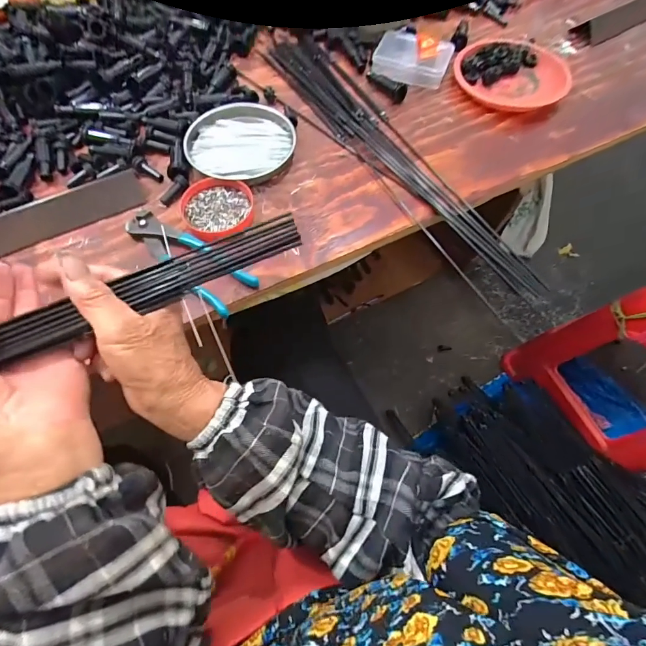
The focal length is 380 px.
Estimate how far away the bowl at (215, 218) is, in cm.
42.8
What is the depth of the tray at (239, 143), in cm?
47.3
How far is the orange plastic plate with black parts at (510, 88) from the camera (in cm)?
53.7
